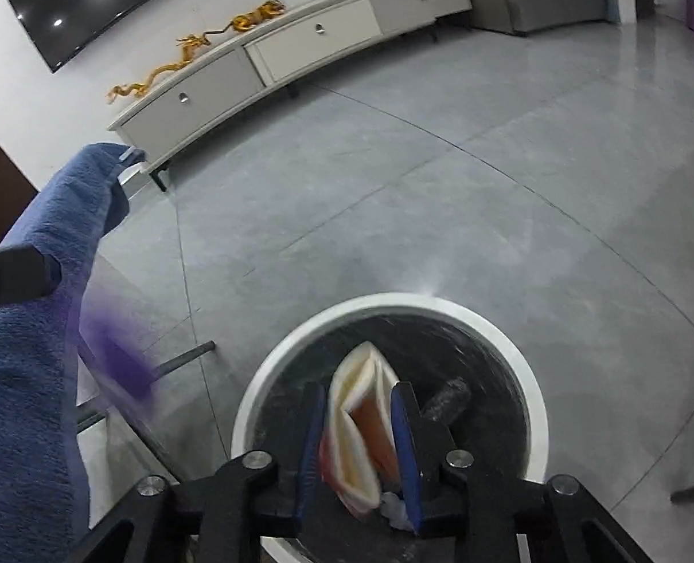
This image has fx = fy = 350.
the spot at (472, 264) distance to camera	62 centimeters
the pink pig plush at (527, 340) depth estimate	can't see any pink pig plush
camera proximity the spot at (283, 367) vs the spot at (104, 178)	the spot at (283, 367)
